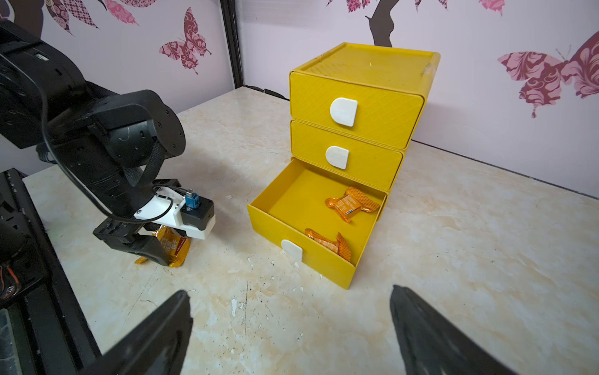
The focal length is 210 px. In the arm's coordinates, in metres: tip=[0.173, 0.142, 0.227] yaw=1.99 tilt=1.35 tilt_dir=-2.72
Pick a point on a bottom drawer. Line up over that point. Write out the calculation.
Bottom drawer: at (321, 257)
Spot straight below the gripper: below the image
Offset right in the image ~ 0.037 m
Offset up in the image ~ 0.127 m
Image right, in the arm's axes = (cos(yaw), sin(yaw)) = (cos(1.99), sin(1.99)) = (-0.407, 0.913)
Image up, in the arm's axes = (-sin(yaw), cos(yaw)) = (-0.913, -0.407)
Move = offset right * image right + offset up * image up = 0.037 * (-0.407, 0.913) + 0.127 * (-0.913, -0.407) = (-0.131, -0.018) m
Target = tip + move = (0.173, 0.142) + (-0.131, -0.018) = (0.042, 0.124) m
Length of the move = sqrt((-0.131)**2 + (-0.018)**2) = 0.132 m
Lined up to begin with (within 0.02 m)? 0.132 >= 0.02, so no
